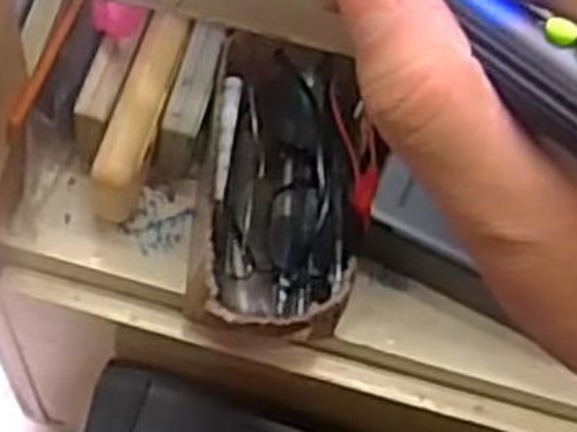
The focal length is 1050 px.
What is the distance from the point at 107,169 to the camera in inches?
22.24

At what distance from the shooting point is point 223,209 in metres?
0.576

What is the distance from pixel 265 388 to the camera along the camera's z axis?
0.694 meters

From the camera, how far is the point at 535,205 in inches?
8.32

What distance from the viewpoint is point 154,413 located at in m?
0.689

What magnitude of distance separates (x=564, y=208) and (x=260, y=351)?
457 mm

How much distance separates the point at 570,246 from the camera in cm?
21.5

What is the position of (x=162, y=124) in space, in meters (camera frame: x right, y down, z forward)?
(-0.070, -0.051, 0.582)

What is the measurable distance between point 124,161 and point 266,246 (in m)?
0.089

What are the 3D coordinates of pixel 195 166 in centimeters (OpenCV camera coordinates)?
(-5.7, -3.0, 64.2)

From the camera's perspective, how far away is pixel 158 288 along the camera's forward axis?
62.0 cm

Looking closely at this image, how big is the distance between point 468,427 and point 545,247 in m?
0.455

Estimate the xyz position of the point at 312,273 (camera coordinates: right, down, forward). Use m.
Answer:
(0.012, 0.030, 0.570)

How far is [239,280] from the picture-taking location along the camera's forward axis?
57.3cm

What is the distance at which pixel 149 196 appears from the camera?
0.632 m
